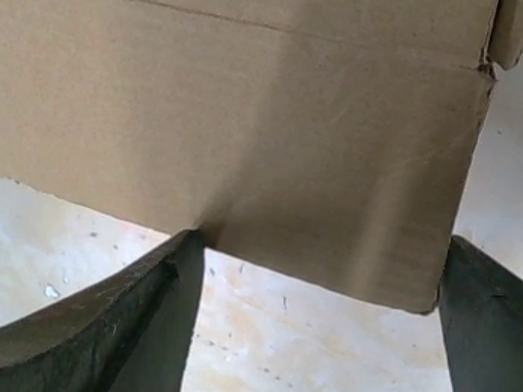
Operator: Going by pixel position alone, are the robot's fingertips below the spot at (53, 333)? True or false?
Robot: False.
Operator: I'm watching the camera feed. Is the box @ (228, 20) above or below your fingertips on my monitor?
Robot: In the 2D image, the box @ (228, 20) is above the fingertips.
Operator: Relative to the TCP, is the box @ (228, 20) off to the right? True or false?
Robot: False
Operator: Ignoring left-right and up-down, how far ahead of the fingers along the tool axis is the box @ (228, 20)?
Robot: Counting only the direction the gripper points, the box @ (228, 20) is ahead of the jaw tips by 2.3 cm.
